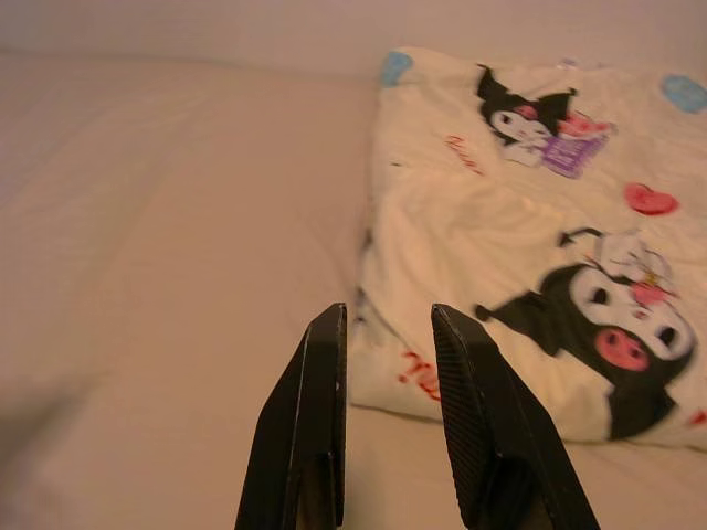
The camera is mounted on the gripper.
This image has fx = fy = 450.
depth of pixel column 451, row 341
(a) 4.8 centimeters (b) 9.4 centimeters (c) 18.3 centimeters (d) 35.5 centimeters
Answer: (b)
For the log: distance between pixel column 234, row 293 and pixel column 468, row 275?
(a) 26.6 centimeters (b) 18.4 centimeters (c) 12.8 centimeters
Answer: (a)
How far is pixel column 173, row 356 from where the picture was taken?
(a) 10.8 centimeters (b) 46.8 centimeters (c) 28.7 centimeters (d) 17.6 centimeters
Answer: (b)
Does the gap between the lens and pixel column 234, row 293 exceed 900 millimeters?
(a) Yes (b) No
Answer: (b)
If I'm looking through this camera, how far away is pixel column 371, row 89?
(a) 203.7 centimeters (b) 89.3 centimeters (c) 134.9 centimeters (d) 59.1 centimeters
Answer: (b)
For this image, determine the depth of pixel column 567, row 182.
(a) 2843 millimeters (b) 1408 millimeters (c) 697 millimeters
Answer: (c)
